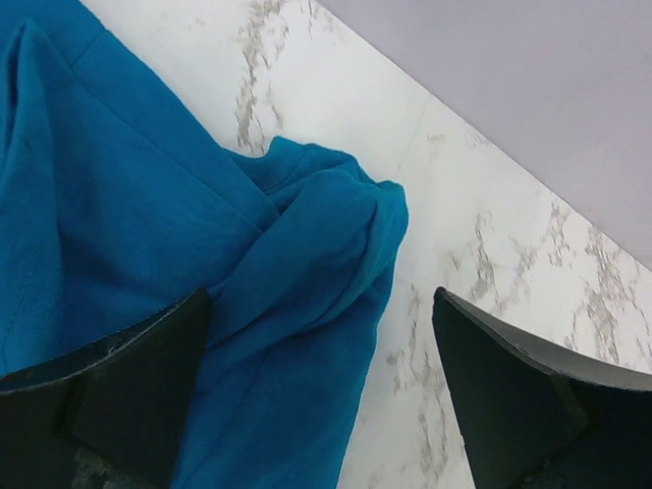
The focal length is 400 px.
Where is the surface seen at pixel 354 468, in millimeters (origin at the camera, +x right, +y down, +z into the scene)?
(13, 94, 167)

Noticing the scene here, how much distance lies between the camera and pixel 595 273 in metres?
0.260

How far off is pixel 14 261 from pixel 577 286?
28.7 cm

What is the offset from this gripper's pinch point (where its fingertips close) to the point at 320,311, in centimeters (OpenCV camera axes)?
(0.0, 0.5, 0.7)

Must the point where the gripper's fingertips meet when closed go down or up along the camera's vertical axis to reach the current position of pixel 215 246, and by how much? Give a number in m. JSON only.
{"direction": "up", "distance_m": 0.021}

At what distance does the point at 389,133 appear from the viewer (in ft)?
0.708

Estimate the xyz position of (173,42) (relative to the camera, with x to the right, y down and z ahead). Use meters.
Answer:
(-0.068, -0.091, 0.177)

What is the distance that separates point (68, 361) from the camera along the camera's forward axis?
0.279 ft

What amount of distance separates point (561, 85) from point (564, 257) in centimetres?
10.8

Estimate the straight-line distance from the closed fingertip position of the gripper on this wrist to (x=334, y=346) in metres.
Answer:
0.023

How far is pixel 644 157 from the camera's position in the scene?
0.700 ft

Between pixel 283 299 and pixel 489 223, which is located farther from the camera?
pixel 489 223

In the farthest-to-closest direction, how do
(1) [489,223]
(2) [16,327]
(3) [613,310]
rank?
(3) [613,310], (1) [489,223], (2) [16,327]

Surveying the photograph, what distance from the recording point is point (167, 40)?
0.176m

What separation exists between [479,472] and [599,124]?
0.191 meters

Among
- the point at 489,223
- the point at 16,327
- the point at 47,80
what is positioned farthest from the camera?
the point at 489,223

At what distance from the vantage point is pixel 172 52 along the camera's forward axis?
0.176m

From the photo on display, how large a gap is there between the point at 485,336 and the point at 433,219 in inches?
4.78

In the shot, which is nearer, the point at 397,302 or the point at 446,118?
the point at 397,302

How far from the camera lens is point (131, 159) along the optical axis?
0.486 feet

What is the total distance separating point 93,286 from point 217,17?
0.137m

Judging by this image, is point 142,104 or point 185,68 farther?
point 185,68

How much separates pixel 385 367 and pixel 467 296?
2.48 inches

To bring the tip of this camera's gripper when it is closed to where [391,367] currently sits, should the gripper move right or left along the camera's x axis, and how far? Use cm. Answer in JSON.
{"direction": "right", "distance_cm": 3.3}

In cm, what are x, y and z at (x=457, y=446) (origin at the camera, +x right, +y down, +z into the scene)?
(6.4, 9.7, 19.0)

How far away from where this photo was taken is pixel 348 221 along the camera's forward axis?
0.506 feet

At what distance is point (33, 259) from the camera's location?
0.410ft
